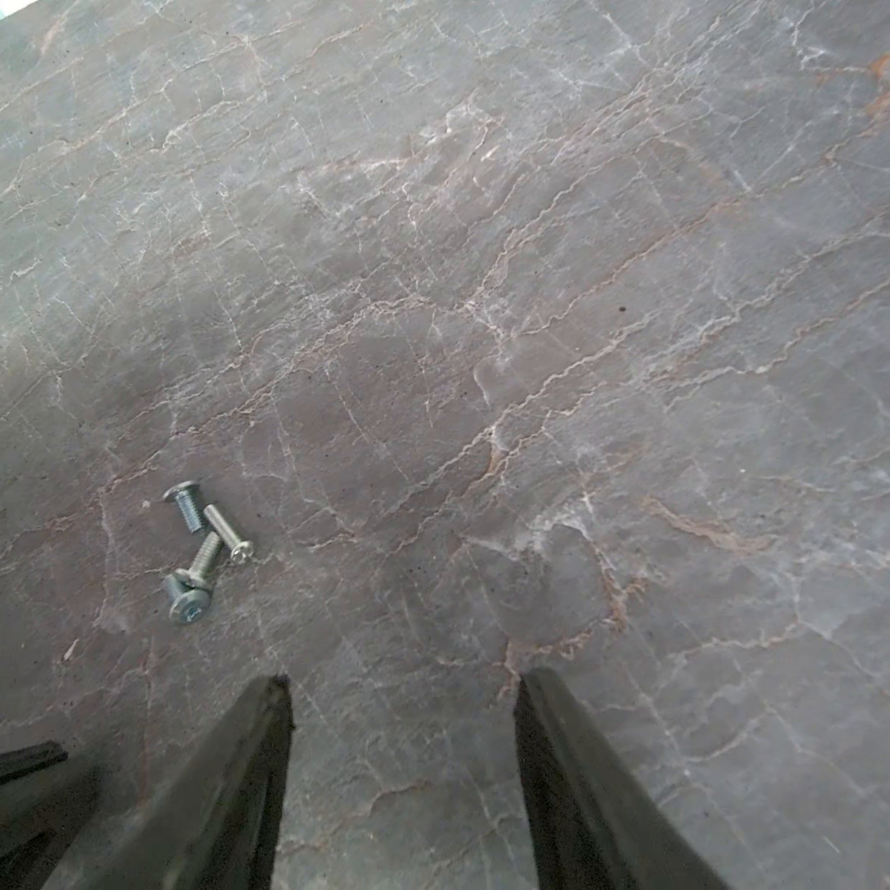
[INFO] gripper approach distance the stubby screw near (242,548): 6 cm
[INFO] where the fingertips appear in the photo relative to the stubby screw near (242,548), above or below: below
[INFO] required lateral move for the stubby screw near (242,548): left
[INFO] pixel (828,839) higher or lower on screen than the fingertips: lower
